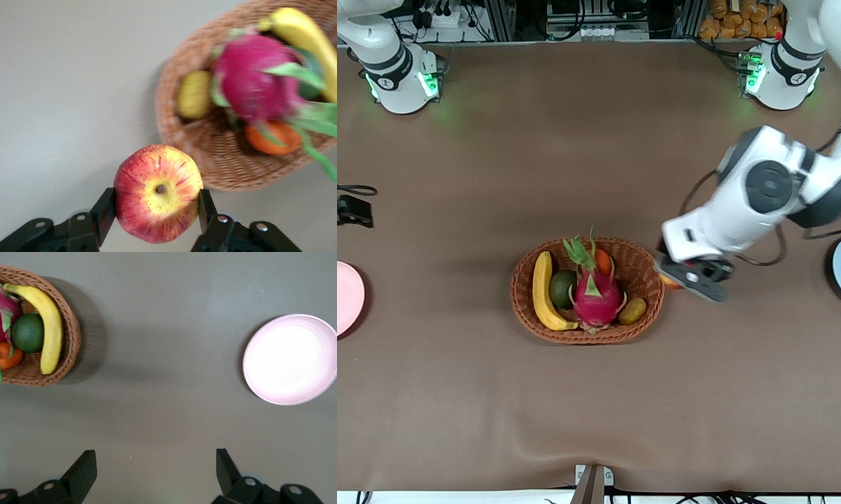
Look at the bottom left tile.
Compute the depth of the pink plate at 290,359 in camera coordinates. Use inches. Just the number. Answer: 17.5
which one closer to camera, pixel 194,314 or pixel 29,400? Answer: pixel 194,314
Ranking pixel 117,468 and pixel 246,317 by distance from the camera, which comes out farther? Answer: pixel 117,468
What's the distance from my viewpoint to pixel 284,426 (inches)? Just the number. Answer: 19.6
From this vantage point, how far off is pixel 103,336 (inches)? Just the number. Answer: 19.0
